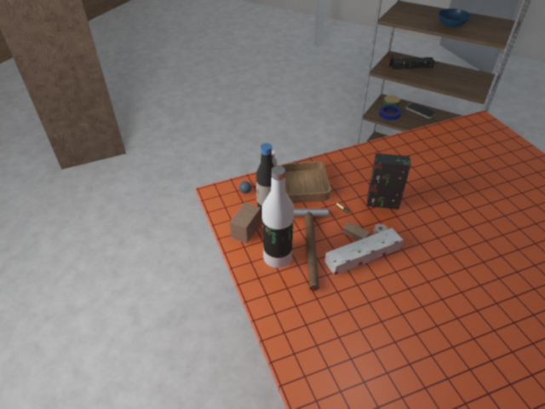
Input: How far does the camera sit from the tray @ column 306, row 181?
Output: ~1.42 m
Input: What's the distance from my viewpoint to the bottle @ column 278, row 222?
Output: ~1.06 m
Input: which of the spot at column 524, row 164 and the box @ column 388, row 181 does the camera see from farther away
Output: the spot at column 524, row 164
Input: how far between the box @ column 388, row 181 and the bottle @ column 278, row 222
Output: ~0.38 m
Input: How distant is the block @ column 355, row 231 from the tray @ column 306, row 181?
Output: ~0.25 m
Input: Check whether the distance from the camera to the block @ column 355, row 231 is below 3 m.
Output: yes
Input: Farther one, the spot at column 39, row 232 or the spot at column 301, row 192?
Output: the spot at column 39, row 232
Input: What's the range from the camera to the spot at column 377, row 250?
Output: ~1.17 m
